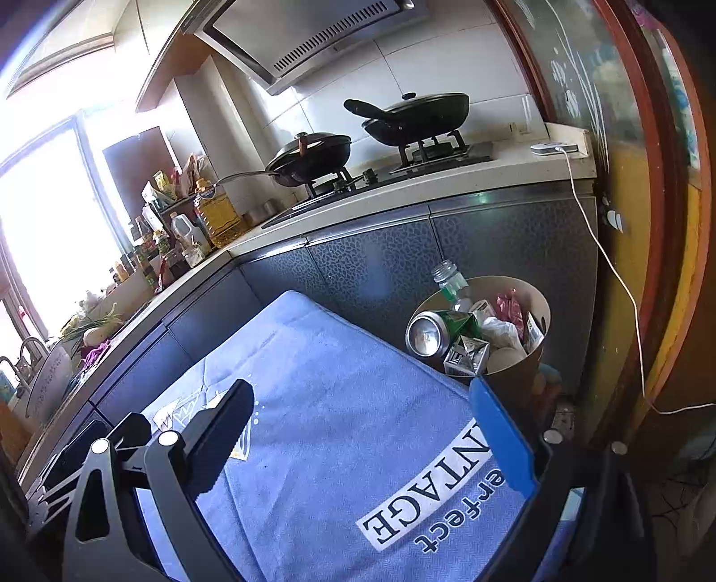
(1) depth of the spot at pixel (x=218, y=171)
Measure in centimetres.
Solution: 112.8 centimetres from the camera.
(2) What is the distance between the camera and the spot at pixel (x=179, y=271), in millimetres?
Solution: 1070 millimetres.
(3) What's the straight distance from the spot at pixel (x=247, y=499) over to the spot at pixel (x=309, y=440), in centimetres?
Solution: They're about 10.1 centimetres apart.
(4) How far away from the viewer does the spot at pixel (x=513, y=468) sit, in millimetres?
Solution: Roughly 65 millimetres.
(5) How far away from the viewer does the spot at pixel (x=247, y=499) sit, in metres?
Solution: Approximately 0.217 metres.
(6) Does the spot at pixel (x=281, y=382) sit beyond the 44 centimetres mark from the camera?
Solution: No
